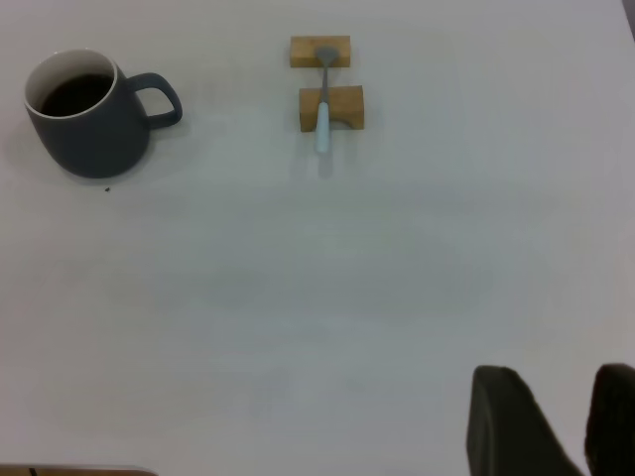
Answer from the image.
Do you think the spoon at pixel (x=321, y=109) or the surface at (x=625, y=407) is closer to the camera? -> The surface at (x=625, y=407)
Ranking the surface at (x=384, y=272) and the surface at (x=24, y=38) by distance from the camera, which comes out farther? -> The surface at (x=24, y=38)
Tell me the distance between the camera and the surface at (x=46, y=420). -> About 18.0in
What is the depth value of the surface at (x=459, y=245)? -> About 20.4in
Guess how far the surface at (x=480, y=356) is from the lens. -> About 18.5in
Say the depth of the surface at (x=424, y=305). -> About 19.4in
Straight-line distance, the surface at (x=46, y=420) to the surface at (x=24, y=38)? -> About 16.5in
